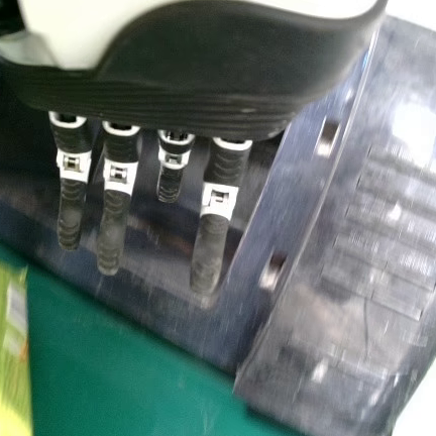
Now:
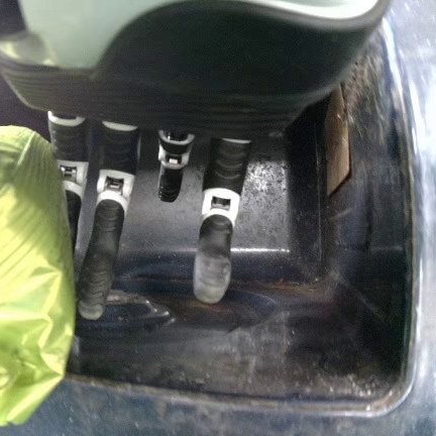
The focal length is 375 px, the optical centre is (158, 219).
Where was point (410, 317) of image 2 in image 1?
[224, 278]
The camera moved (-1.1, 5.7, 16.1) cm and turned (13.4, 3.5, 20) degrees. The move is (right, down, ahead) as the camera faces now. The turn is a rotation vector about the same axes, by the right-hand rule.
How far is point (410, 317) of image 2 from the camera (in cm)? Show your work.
In image 1: (224, 278)
Lens distortion: too large to triangulate
Estimated depth ≈ 7.9 cm
